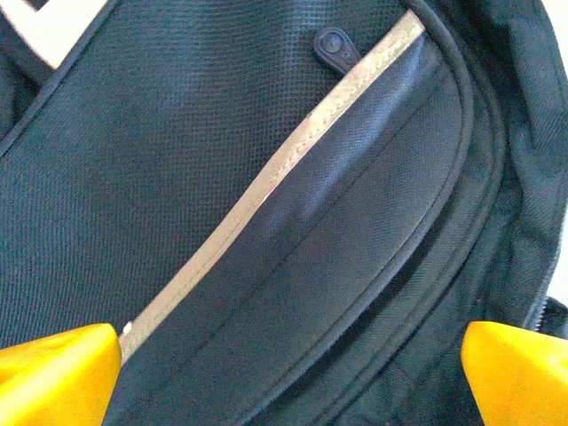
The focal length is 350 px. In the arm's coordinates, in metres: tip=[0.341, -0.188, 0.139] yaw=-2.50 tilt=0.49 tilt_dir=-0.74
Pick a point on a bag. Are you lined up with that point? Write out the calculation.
Bag: at (385, 217)
Where the gripper would land: (300, 306)
Error right in the picture ≈ 0.032 m
Error up in the picture ≈ 0.033 m
Picture right, in the arm's axes = (cos(yaw), sin(yaw)) = (cos(-2.50), sin(-2.50)) = (-0.801, -0.598)
Picture up, in the arm's axes = (-sin(yaw), cos(yaw)) = (0.598, -0.801)
Move = error right × picture right + error up × picture up = 0.032 × (-0.801, -0.598) + 0.033 × (0.598, -0.801) = (-0.006, -0.046) m
Target = tip + move = (0.341, -0.188) + (-0.006, -0.046) = (0.335, -0.234) m
Length of the move = √((-0.006)² + (-0.046)²) = 0.046 m
Lined up (within 0.02 m)? 0.046 ≥ 0.02, so no
